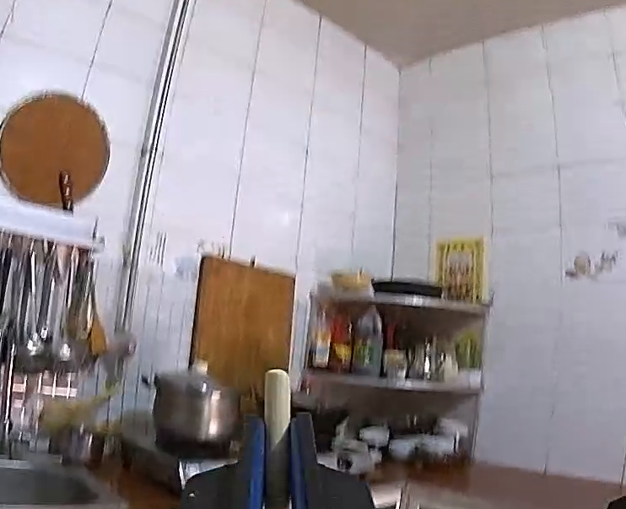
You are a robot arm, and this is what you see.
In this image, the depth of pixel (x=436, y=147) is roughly 2.50 meters.
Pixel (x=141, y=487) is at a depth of 1.13 meters.
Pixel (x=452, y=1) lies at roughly 2.15 meters from the camera.
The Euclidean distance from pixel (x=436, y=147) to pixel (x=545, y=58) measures 0.71 meters.
